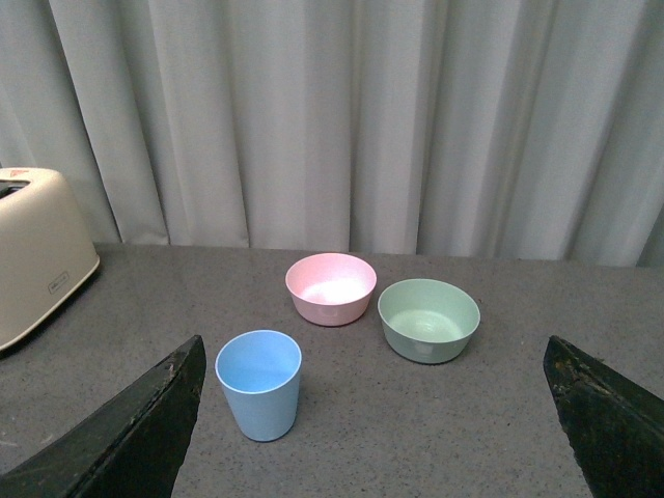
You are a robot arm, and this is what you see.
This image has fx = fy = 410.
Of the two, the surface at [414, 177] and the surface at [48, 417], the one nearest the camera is the surface at [48, 417].
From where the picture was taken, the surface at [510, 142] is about 24.4 inches away.
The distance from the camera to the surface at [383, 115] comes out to 23.2 inches.
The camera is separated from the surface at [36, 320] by 20.1 inches.
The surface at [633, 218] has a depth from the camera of 25.1 inches.
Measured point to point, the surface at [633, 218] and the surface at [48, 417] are 32.2 inches apart.
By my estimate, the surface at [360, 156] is 25.1 inches from the camera.
